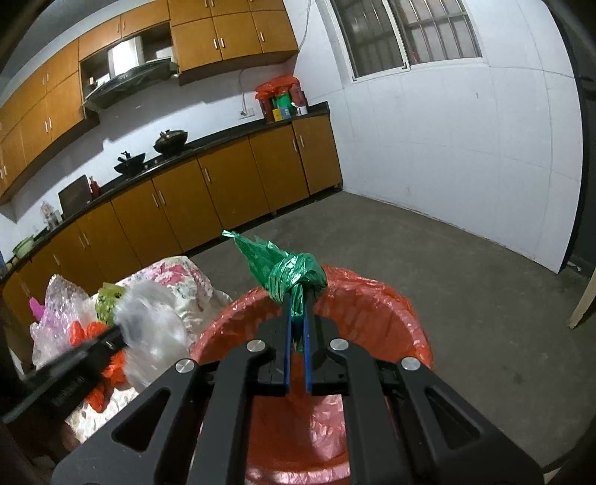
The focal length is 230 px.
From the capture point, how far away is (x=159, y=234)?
1537 millimetres

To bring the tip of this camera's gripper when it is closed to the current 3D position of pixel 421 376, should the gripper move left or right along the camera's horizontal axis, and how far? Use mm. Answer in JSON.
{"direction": "right", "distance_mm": 40}

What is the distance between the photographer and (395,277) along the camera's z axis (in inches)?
39.40

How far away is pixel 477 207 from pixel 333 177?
1335 mm

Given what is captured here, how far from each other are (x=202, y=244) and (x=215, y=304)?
1346 mm

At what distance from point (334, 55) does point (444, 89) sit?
975 mm

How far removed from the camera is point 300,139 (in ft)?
5.868

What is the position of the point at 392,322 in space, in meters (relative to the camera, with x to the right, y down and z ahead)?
(0.119, 0.100, 0.259)

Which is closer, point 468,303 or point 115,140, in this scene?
point 468,303

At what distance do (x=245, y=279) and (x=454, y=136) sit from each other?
1.451 m

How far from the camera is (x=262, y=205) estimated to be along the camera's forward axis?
6.098 ft

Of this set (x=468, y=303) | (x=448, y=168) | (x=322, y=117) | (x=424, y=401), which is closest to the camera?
(x=424, y=401)

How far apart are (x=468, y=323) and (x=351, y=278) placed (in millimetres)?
708

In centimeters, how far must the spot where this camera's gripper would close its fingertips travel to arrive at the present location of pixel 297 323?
2.5

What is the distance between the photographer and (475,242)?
1012mm

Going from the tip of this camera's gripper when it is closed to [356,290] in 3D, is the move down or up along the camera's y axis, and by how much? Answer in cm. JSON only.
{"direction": "down", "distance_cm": 2.9}

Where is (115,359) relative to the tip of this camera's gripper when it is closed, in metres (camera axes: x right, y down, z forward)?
(-0.256, 0.127, 0.085)

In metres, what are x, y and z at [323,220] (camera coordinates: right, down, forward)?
(0.196, -0.161, 1.701)

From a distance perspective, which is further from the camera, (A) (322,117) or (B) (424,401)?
(A) (322,117)

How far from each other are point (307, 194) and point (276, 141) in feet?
1.788

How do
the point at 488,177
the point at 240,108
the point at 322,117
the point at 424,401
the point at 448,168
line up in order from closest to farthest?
the point at 424,401 < the point at 488,177 < the point at 448,168 < the point at 322,117 < the point at 240,108

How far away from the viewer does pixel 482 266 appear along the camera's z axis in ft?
2.794

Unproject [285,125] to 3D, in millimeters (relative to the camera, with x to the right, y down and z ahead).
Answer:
(-95, -955, 1705)

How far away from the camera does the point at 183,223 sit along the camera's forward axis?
1.604 meters

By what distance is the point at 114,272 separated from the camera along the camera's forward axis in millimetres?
1423

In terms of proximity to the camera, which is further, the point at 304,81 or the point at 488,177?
the point at 304,81

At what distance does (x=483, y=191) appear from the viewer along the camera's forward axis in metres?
0.918
